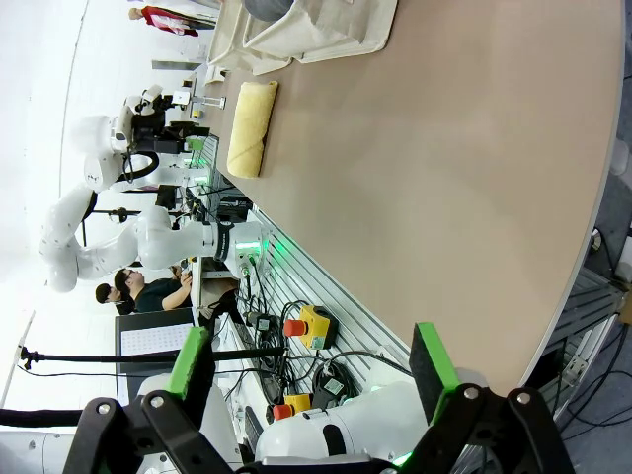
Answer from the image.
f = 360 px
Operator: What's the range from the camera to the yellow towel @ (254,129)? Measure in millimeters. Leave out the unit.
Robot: 734
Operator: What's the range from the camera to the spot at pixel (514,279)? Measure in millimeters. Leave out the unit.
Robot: 256
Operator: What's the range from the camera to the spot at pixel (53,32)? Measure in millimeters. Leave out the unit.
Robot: 3571
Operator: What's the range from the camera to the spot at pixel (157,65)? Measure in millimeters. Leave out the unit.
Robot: 2210
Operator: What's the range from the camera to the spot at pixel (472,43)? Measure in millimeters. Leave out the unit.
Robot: 284
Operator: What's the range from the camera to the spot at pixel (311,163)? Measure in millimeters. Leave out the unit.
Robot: 571
